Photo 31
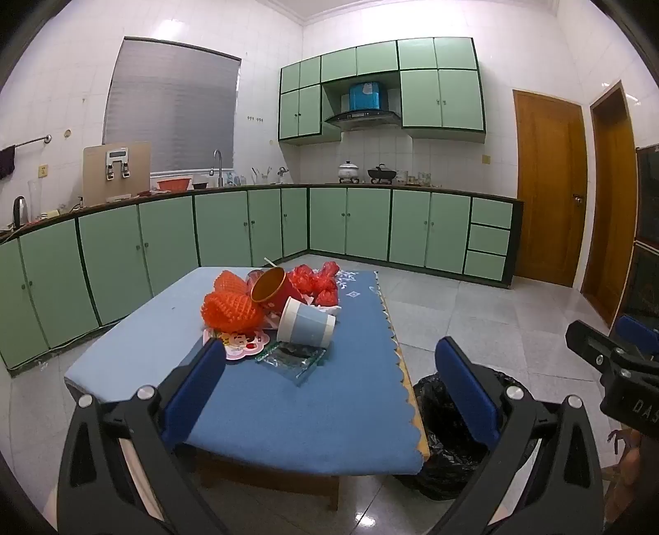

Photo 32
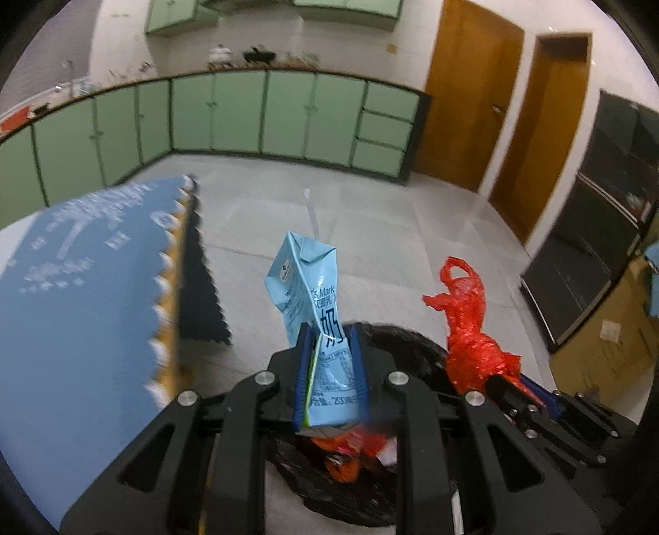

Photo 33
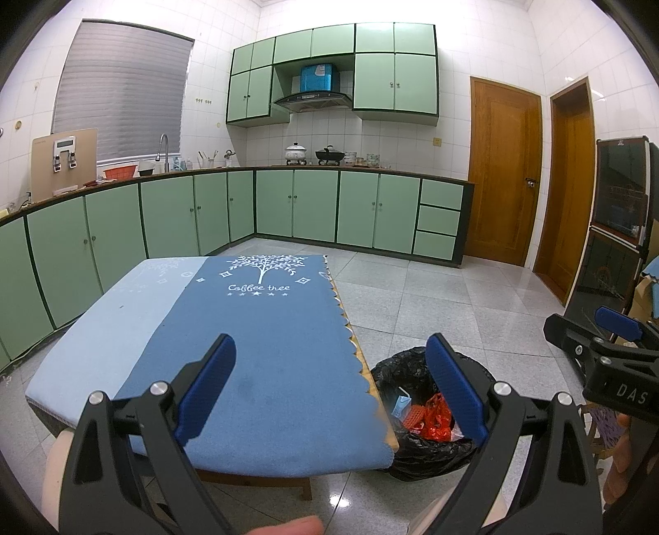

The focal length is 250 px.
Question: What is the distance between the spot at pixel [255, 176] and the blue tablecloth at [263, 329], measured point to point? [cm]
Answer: About 248.2 cm

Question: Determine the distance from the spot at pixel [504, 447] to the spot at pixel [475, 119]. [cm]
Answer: About 298.2 cm

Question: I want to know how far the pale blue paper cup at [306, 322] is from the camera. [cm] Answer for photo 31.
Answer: About 35.2 cm

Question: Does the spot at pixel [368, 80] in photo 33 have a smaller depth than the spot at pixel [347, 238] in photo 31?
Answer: Yes

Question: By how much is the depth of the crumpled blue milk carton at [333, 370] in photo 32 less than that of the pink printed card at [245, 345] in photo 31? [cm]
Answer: 25.6 cm

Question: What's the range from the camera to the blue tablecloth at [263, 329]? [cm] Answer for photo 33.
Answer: About 38.4 cm

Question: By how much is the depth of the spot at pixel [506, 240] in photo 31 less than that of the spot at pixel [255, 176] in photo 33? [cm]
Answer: 72.4 cm

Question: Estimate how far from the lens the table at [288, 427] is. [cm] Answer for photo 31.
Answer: About 23.4 cm

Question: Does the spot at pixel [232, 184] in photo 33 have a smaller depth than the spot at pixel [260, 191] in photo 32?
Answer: No

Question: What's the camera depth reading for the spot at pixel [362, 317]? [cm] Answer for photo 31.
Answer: About 47.7 cm

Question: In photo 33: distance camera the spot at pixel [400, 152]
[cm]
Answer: About 244.3 cm

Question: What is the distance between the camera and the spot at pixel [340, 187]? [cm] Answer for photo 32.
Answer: About 167.0 cm

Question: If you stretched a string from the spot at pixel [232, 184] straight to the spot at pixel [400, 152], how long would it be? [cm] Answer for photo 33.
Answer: About 175.8 cm

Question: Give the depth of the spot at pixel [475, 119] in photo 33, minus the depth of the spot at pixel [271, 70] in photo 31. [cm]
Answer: -38.4 cm

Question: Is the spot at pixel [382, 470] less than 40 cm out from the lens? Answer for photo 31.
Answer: Yes

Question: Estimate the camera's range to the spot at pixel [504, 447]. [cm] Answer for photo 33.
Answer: About 4.6 cm

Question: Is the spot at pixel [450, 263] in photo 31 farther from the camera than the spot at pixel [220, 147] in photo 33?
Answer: No

